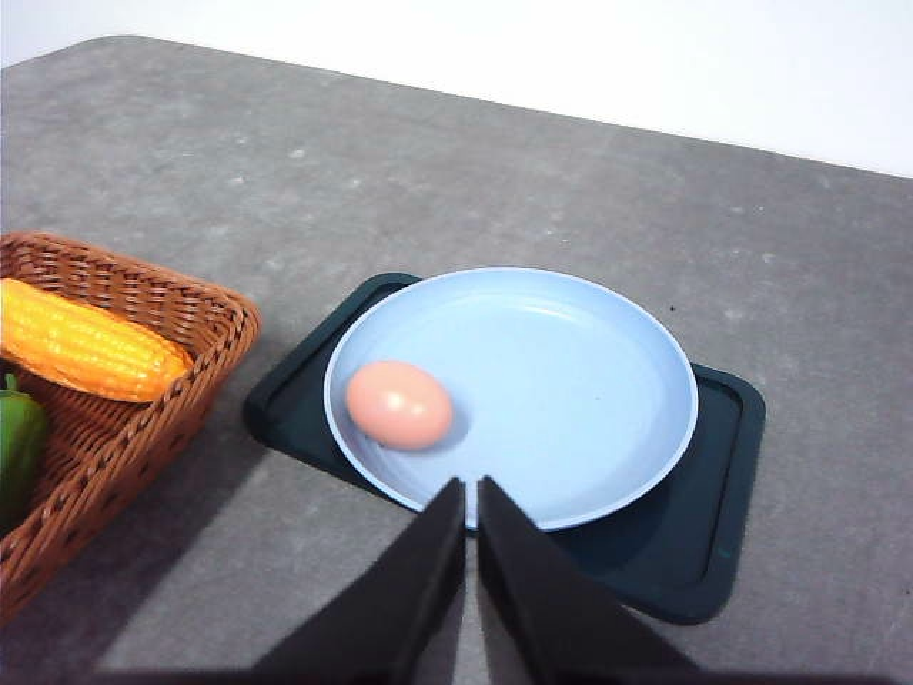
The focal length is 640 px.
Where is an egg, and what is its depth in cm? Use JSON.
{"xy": [397, 403], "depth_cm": 31.8}
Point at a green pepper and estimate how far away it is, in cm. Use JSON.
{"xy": [23, 420], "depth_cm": 30.5}
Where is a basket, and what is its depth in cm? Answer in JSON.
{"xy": [109, 445], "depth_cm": 27.1}
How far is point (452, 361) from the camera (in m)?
0.387
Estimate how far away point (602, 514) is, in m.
0.289
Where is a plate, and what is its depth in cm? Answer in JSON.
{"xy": [572, 388], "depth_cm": 37.2}
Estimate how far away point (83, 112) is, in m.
0.671
